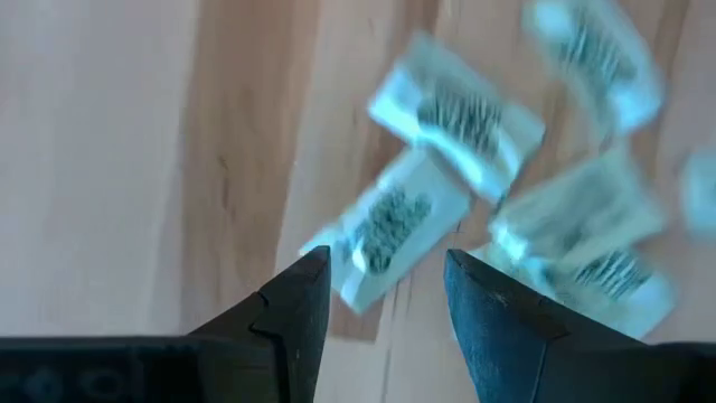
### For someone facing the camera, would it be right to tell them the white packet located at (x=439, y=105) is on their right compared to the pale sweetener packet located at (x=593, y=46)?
yes

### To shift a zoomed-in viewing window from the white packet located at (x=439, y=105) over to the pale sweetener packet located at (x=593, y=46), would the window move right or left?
right

